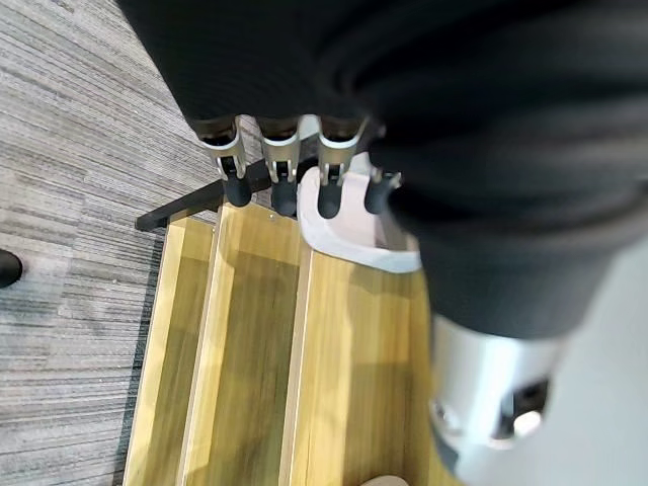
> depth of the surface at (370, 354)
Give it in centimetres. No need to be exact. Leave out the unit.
30
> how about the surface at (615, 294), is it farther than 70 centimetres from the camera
no
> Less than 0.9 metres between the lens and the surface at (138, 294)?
yes
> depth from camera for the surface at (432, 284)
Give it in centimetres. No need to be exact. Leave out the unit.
6
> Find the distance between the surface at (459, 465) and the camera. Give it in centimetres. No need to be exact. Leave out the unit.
6
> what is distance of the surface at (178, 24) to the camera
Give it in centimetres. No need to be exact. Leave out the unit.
5
